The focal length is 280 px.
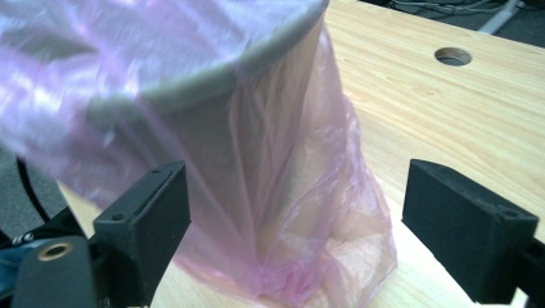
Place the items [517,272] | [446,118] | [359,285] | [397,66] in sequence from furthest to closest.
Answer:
[397,66], [446,118], [359,285], [517,272]

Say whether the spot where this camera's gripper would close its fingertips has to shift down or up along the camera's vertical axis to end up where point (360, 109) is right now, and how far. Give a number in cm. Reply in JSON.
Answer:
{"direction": "up", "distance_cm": 6.4}

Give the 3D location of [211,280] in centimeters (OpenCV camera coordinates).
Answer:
(-5.3, 11.1, 24.5)

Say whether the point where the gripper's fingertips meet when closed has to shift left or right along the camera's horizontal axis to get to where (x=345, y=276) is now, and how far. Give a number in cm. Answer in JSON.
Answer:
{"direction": "right", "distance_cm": 5.4}

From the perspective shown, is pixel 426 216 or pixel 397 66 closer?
pixel 426 216

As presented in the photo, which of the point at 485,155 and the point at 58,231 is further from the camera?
the point at 58,231

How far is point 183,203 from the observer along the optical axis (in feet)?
0.300

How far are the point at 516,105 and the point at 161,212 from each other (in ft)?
1.415

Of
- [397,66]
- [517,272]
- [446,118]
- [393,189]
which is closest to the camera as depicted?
[517,272]

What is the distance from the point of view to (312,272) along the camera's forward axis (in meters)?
0.237

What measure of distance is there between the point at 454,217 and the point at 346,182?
7.95 inches

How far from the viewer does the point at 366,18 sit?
1.673 feet

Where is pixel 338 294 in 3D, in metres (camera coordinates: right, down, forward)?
(0.055, 0.117, 0.231)

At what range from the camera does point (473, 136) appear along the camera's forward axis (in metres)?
0.319

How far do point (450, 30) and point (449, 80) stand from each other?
5.39 inches

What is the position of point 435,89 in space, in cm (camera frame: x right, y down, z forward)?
(22.0, -8.7, 37.5)

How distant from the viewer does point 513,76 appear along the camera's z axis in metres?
0.374

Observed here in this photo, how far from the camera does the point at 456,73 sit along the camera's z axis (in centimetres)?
39.0

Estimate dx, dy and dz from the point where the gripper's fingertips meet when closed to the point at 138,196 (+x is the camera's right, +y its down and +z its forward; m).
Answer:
(-0.043, 0.005, -0.041)

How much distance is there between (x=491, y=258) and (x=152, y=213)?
8.2 centimetres

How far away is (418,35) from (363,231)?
14.54 inches

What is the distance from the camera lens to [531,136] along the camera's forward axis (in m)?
0.311

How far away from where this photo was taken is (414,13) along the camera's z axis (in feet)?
5.649

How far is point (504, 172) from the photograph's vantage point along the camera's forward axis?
286 mm

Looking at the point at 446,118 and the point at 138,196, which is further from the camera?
the point at 446,118

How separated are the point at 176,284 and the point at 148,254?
0.715 ft

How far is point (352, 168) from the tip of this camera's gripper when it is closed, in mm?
187
